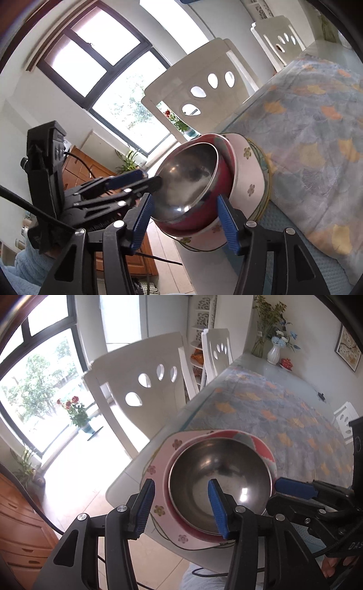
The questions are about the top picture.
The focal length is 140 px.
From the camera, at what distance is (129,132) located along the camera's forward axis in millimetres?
1636

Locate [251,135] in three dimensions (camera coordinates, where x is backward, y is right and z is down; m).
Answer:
(-0.247, 0.135, -0.049)

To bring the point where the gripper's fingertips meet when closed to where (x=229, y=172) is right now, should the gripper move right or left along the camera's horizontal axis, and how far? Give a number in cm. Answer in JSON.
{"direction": "right", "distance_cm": 4.6}

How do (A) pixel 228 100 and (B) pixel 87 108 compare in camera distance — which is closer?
(A) pixel 228 100

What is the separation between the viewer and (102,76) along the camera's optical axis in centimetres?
106.1

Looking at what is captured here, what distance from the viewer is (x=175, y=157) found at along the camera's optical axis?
0.633ft

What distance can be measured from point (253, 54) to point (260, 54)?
0.098 meters

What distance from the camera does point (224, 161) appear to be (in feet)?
0.462

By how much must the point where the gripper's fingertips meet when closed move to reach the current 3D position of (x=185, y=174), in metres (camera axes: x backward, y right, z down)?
(-0.055, 0.003, -0.018)

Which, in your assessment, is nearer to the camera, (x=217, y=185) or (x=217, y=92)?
(x=217, y=185)

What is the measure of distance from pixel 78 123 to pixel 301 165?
1.737 metres

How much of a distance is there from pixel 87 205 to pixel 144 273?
1165mm

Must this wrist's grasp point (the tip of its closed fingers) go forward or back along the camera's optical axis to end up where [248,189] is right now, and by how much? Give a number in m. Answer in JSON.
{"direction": "forward", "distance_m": 0.025}

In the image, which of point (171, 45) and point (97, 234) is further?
point (171, 45)

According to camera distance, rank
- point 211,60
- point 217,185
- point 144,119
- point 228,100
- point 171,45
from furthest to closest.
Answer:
1. point 144,119
2. point 171,45
3. point 228,100
4. point 211,60
5. point 217,185

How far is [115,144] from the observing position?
1531 millimetres

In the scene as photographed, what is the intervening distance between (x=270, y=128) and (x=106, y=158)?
5.619ft

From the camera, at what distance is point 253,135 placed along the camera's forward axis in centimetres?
24.3

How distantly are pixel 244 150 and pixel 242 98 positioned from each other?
0.307 metres

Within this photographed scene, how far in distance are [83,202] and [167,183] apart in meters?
0.109

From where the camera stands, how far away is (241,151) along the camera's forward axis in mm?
189

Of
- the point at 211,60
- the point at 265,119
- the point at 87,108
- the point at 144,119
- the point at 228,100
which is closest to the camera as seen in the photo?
the point at 265,119

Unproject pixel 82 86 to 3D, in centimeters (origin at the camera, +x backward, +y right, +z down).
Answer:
(-102.3, -103.5, -76.4)

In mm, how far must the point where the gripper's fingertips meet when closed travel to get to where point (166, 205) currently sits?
47

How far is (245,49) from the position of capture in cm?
70.8

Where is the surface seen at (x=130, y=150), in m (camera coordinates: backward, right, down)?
(-1.598, -0.627, -0.119)

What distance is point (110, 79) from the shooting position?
3.661 feet
